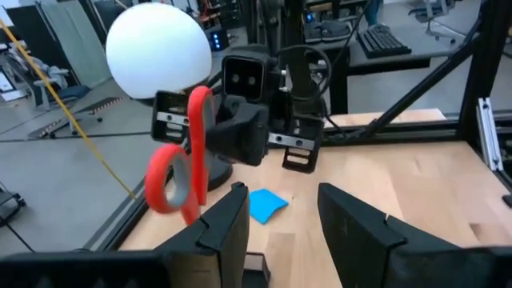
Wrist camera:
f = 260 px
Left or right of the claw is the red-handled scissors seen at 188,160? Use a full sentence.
Aligning the TCP with the red-handled scissors seen at 188,160 requires a shift to the left.

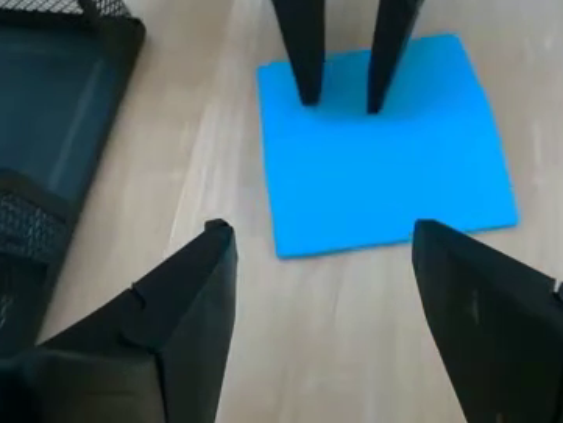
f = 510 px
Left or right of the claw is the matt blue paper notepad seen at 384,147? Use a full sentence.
Aligning the TCP with the matt blue paper notepad seen at 384,147 requires a shift to the right.

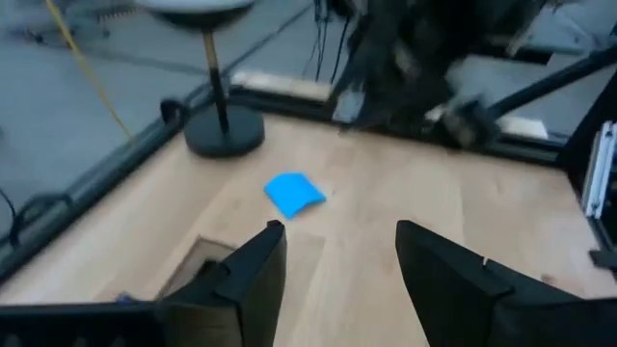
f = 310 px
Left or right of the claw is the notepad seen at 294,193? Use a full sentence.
Aligning the TCP with the notepad seen at 294,193 requires a shift to the left.

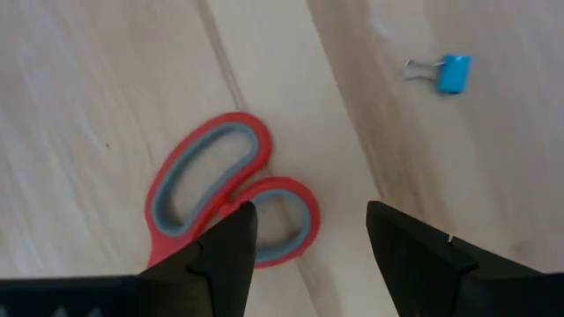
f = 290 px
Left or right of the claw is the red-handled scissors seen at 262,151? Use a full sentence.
Aligning the TCP with the red-handled scissors seen at 262,151 requires a shift to the left.

